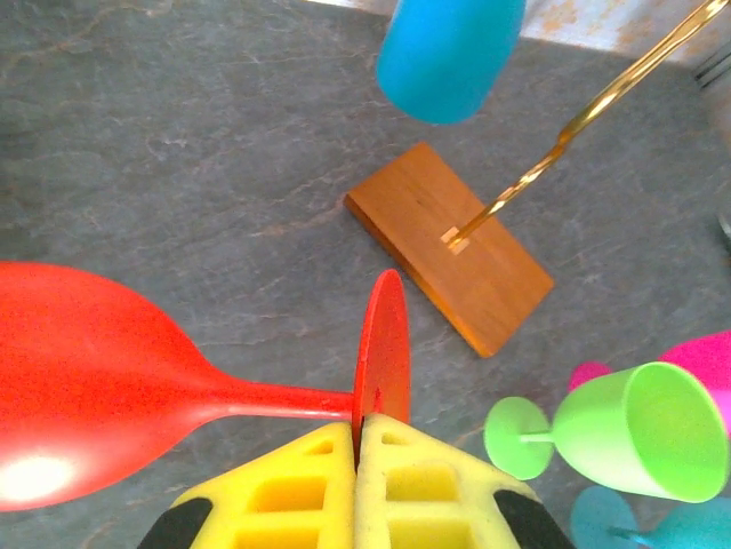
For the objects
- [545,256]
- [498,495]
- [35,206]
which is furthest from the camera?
[545,256]

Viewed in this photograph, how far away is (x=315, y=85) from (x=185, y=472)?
1.342 ft

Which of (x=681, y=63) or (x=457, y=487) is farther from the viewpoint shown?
(x=681, y=63)

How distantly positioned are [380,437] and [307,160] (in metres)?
0.42

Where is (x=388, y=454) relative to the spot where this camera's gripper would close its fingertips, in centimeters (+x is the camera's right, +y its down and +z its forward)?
(0.4, -0.5, -2.0)

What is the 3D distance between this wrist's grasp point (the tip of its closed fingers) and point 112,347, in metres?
0.09

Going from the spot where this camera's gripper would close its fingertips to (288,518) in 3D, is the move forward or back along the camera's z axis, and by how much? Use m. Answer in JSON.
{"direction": "back", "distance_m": 0.035}

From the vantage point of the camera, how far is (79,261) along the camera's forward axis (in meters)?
0.37

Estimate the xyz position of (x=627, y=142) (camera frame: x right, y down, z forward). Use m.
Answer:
(0.383, -0.190, 0.638)

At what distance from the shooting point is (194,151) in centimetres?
43.3

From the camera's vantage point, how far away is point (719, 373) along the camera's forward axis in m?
0.32

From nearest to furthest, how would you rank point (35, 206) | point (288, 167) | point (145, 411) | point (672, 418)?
1. point (145, 411)
2. point (672, 418)
3. point (35, 206)
4. point (288, 167)

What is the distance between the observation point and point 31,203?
0.37m

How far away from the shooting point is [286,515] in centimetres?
5.9

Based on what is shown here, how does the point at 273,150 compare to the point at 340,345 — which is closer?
the point at 340,345

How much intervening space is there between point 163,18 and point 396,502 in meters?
0.56

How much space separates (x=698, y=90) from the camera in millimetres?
742

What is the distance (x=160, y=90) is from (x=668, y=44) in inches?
16.69

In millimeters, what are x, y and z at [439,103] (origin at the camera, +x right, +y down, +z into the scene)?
(52, -113, 295)

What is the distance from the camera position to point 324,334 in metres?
0.41

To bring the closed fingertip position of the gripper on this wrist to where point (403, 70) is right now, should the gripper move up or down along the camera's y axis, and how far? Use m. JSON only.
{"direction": "up", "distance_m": 0.165}

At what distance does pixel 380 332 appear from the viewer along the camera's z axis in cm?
11.6

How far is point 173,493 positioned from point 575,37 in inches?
30.56

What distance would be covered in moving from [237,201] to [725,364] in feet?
1.36

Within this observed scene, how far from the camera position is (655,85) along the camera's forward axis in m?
0.71

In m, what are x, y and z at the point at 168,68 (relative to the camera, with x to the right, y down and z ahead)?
(-0.197, -0.213, 0.458)

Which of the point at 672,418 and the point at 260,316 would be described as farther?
the point at 260,316
